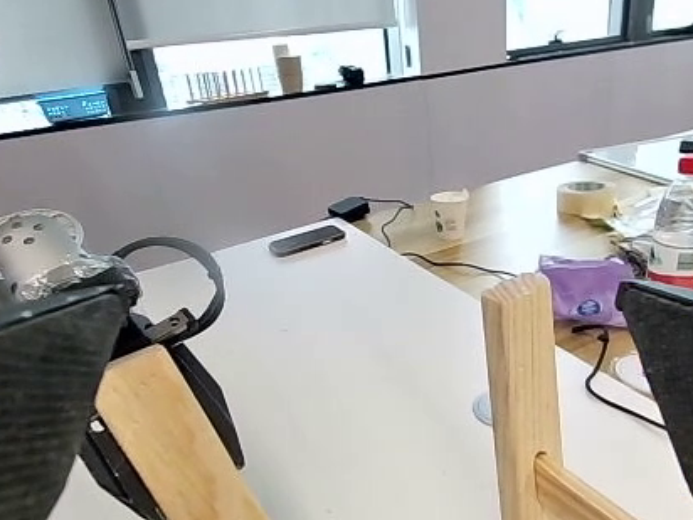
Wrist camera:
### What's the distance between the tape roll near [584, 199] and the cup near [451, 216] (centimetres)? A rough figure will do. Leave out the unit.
30

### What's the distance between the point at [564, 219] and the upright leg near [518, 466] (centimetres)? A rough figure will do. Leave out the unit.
94

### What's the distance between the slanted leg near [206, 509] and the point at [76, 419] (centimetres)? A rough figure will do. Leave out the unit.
18

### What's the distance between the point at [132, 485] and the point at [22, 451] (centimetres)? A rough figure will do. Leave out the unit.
20

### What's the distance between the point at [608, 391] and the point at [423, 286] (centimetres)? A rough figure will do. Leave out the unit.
34

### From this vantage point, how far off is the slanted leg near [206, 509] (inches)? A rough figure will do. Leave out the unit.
9

